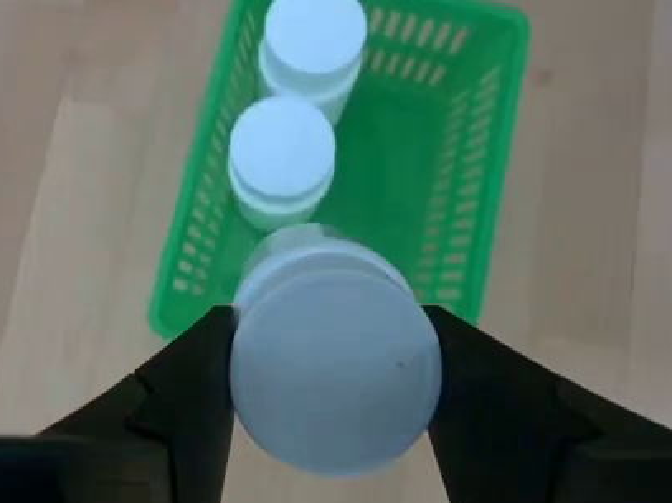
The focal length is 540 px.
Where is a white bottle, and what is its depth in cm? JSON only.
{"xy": [311, 47], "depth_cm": 18.6}
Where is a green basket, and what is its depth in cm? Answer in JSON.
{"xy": [425, 129], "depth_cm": 25.5}
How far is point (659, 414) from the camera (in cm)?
23.9
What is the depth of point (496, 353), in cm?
8.0
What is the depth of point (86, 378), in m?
0.240
